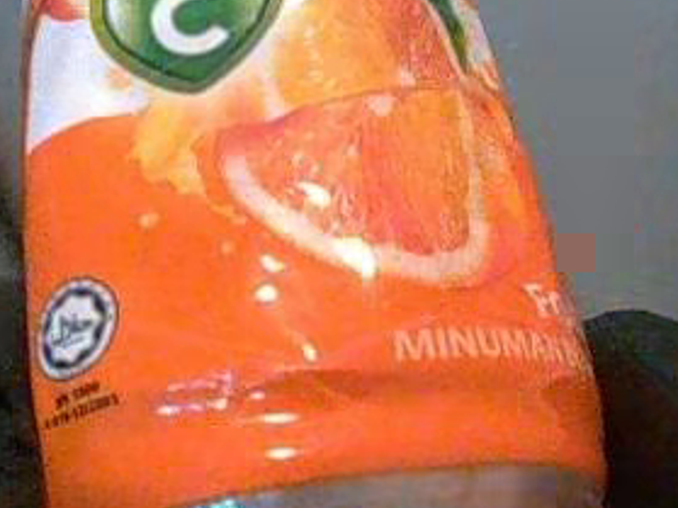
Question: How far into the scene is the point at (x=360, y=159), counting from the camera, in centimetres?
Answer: About 7.5 cm.

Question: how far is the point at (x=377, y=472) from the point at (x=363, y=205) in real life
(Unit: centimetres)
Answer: About 2.0 cm.

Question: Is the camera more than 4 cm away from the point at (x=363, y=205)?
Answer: Yes.

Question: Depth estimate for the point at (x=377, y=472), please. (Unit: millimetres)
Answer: About 66 mm.

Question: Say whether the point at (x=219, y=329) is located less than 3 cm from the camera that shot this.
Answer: No.

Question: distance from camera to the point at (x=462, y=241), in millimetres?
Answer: About 76 mm.

